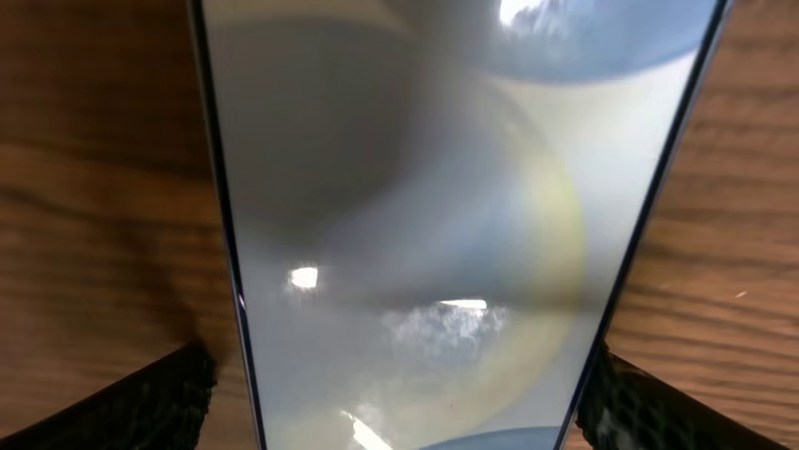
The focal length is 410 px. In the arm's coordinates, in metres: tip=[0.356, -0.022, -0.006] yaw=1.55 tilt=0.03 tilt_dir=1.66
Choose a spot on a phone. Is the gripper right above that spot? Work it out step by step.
Phone: at (445, 131)
Where the gripper would land: (396, 362)
Error right in the image ≈ 0.009 m
Error up in the image ≈ 0.054 m
Image right, in the arm's axes = (cos(yaw), sin(yaw)) = (cos(1.55), sin(1.55)) = (0.021, 1.000)
Image up, in the arm's axes = (-sin(yaw), cos(yaw)) = (-1.000, 0.021)
Move = error right × image right + error up × image up = 0.009 × (0.021, 1.000) + 0.054 × (-1.000, 0.021) = (-0.054, 0.010) m
Goal = tip + move = (0.356, -0.022) + (-0.054, 0.010) = (0.302, -0.012) m
Distance to move = √((-0.054)² + 0.010²) = 0.055 m
Lined up (within 0.02 m)? 0.055 ≥ 0.02, so no
